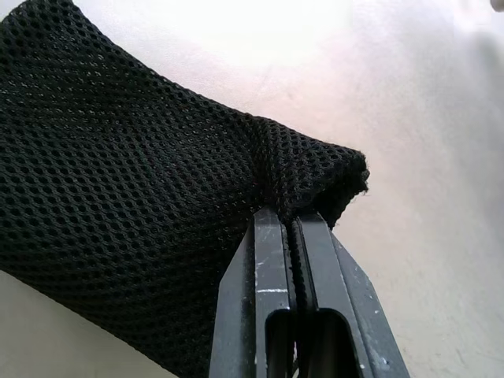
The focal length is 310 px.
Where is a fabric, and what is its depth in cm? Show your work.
Position in the image: (135, 180)
Opposite edges: (76, 311), (191, 91)
Size in the image = sqrt((191 - 76)^2 + (311 - 91)^2) = 248 px
Real size ≈ 8.1 cm
Depth = focal length * real size / size in the image = 310 * 8.1 / 248 = 10.1 cm
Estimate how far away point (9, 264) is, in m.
0.083
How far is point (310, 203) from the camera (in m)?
0.083
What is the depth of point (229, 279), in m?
0.064
